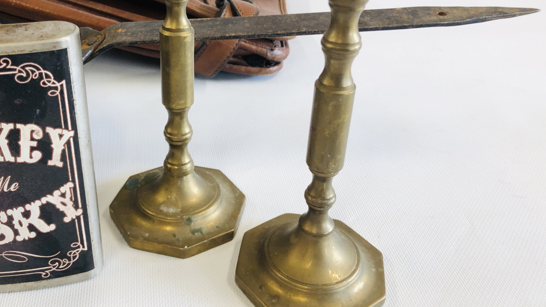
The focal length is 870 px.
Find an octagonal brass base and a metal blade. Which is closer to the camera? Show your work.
Octagonal brass base: at (306, 296), depth ≈ 37.7 cm
Metal blade: at (294, 24), depth ≈ 45.6 cm
Comparison: 37.7 < 45.6
Closer: octagonal brass base
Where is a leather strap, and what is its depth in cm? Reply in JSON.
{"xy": [223, 47], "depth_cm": 52.4}
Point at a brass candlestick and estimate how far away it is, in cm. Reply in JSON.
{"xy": [315, 241], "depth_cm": 38.5}
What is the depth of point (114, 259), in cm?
40.5
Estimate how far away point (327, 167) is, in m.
0.365
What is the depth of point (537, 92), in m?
0.553
